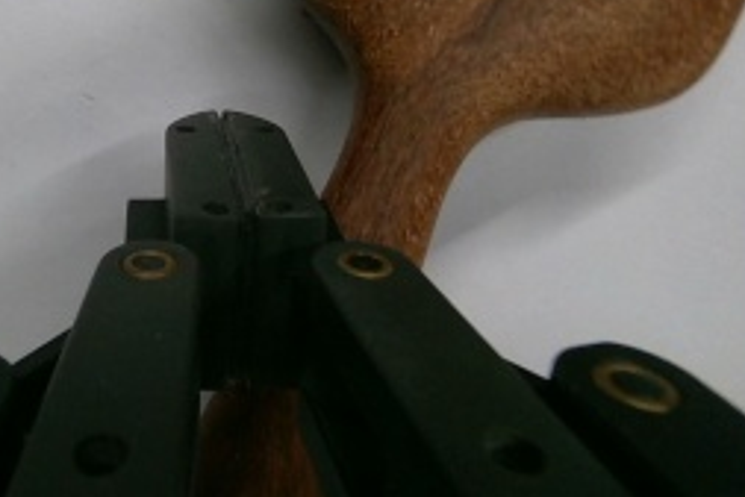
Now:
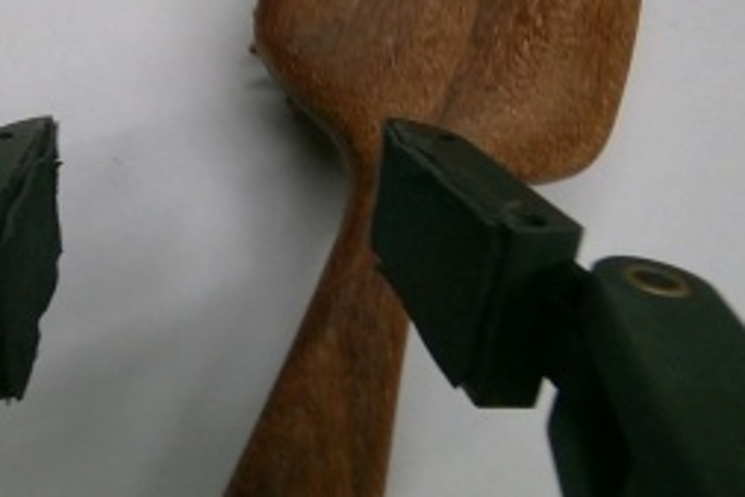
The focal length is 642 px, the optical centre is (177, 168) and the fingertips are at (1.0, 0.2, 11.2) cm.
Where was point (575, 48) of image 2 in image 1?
out of view
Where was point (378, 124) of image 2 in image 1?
[396, 28]
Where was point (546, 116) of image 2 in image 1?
[635, 22]
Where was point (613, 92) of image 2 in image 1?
out of view
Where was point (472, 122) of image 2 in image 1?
[528, 28]
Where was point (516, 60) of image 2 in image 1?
out of view
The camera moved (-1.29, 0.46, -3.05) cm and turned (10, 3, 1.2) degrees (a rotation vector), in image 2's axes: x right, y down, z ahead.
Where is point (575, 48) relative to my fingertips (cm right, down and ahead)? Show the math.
Match in image 1: out of view, so can't triangulate
Depth ≈ 13.6 cm
Right of the camera = (x - centre x) * depth / focal length = (575 - 177) * 13.6 / 642 = 8.4 cm
Down from the camera = (y - centre y) * depth / focal length = (48 - 168) * 13.6 / 642 = -2.5 cm
Offset = (right, down, depth) - fingertips = (8.4, -2.5, 13.6) - (1.0, 0.2, 11.2) = (7.4, -2.7, 2.4) cm
Between the fingers? no
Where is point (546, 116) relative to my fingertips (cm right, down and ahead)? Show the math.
Match in image 1: (635, 22)
Lens distortion: small
With the camera's turn undone = (635, 22) rotated by (-10, -3, -1.2) degrees = (574, 131)
Disparity in x = 574 - 546 = 28 px
Pixels from centre = 574 - 177 = 397 px
Depth = (focal length * move right - pixels from centre * move ahead) / disparity = (642 * (-1.29) - 397 * (-3.05)) / 28 = (-828.18 - (-1210.85)) / 28 = 382.67 / 28 = 13.7 cm
Right of the camera = (x - centre x) * depth / focal length = (546 - 177) * 13.7 / 642 = 7.9 cm
Down from the camera = (y - centre y) * depth / focal length = (116 - 168) * 13.7 / 642 = -1.1 cm
Offset = (right, down, depth) - fingertips = (7.9, -1.1, 13.7) - (1.0, 0.2, 11.2) = (6.9, -1.3, 2.5) cm
Between the fingers? no
